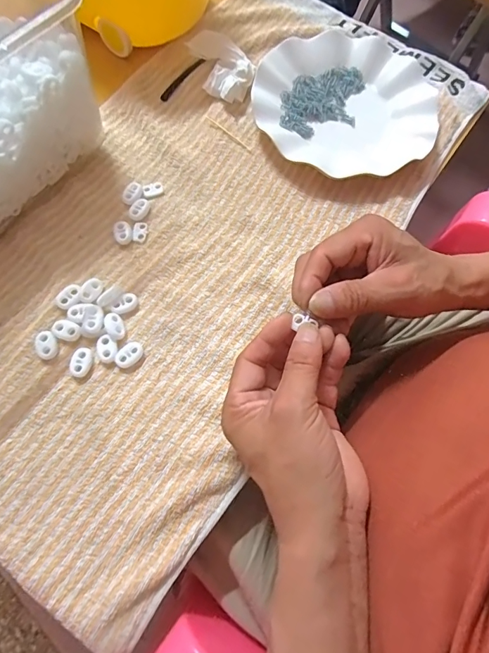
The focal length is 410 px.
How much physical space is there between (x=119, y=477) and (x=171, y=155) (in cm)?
28.1

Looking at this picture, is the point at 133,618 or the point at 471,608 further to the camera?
the point at 133,618

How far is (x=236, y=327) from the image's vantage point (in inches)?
13.36

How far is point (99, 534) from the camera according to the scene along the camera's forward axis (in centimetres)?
30.0

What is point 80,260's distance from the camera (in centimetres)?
35.7

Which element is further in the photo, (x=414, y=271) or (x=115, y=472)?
(x=115, y=472)

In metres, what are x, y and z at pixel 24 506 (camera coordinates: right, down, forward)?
(-0.151, 0.122, 0.306)

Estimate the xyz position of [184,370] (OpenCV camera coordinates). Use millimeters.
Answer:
(-46, 32, 329)

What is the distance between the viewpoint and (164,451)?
1.025 ft

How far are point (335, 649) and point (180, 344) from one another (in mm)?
211

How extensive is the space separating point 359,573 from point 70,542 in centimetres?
19.0

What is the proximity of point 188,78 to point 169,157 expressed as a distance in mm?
104

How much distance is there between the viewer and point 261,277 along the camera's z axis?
1.139ft

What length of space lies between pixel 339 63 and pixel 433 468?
0.404 meters

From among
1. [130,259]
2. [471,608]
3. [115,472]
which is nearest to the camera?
[471,608]

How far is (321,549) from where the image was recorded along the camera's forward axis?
225 millimetres

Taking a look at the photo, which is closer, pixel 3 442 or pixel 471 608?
pixel 471 608

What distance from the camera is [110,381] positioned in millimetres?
328

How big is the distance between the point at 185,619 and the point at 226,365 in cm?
17.1

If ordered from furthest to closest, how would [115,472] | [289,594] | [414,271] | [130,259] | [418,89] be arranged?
[418,89]
[130,259]
[115,472]
[414,271]
[289,594]

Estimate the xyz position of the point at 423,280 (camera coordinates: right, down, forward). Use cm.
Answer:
(12.1, -3.3, 26.8)

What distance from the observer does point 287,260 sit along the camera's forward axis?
0.356m

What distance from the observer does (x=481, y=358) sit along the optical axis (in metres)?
0.277
